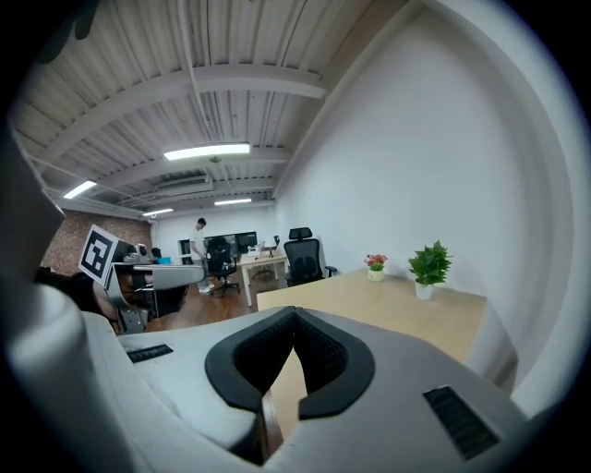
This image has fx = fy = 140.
i need the depth for the surface at (387, 181)
[m] 1.09 meters
Of the two, the surface at (392, 245) and the surface at (179, 175), which is closest to the camera? the surface at (392, 245)
Compute the depth of the surface at (231, 116) in camera coordinates. [m] 1.93 meters
Is the distance from the camera to the surface at (230, 272) greater than the distance to the surface at (320, 296)? Yes or no? yes
I need to know if the surface at (164, 260) is closer than 6.8 meters to the camera. Yes or no? yes
What's the as-the-crow-flies distance from the surface at (164, 260) to the surface at (392, 245) in m? 5.44 meters
